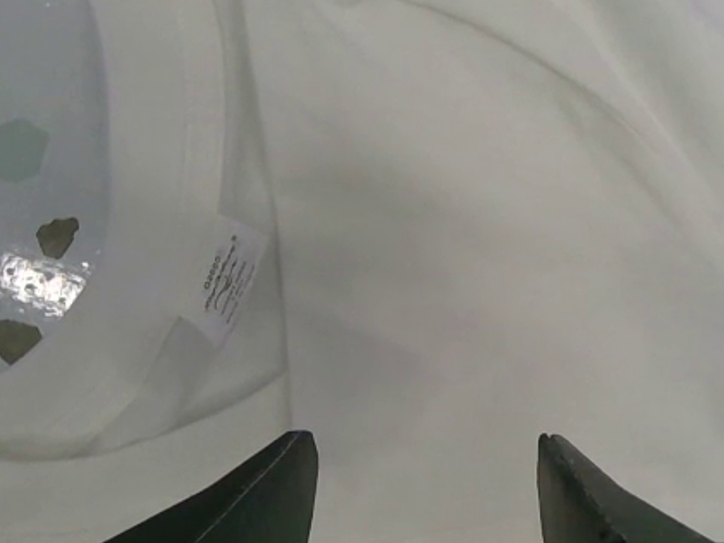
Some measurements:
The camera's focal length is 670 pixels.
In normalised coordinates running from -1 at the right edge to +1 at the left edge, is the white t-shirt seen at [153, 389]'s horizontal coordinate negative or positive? positive
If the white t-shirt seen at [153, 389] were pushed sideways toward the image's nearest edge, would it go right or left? left
